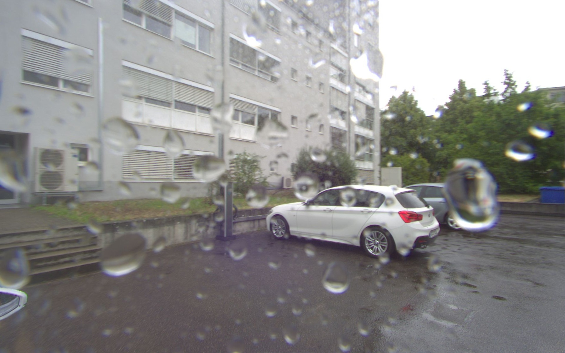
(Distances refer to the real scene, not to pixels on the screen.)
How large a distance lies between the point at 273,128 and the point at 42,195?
13170mm

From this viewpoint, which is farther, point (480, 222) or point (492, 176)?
point (492, 176)

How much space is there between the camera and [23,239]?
4723 mm

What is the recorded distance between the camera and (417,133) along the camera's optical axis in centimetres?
3540

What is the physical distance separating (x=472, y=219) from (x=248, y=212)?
276 inches

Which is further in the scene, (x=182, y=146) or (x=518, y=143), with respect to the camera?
(x=518, y=143)

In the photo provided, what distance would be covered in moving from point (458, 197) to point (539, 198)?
11.5 meters

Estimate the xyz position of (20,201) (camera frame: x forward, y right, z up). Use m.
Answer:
(10.03, -9.12, -0.65)

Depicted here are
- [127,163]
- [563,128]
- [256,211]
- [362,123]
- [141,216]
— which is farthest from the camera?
[362,123]

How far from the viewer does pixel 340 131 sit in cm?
2457

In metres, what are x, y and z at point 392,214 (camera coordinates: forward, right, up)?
(5.68, 2.16, -0.61)

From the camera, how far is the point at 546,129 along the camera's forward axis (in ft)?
58.2

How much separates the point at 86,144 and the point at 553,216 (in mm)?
18202

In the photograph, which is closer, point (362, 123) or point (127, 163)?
point (127, 163)

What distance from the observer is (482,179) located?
2056 cm

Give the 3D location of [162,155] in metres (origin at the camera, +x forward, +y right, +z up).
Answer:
(12.36, -5.15, 1.09)

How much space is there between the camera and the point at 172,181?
12592 mm

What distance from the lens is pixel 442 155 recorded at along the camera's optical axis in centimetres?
3483

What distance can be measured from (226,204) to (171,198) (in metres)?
4.68

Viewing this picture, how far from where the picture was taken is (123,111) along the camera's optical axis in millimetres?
11151

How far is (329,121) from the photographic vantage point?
74.8 feet

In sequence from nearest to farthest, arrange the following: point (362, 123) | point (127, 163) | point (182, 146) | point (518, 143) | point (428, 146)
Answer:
point (127, 163)
point (182, 146)
point (518, 143)
point (362, 123)
point (428, 146)

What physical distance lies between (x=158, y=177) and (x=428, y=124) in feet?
122
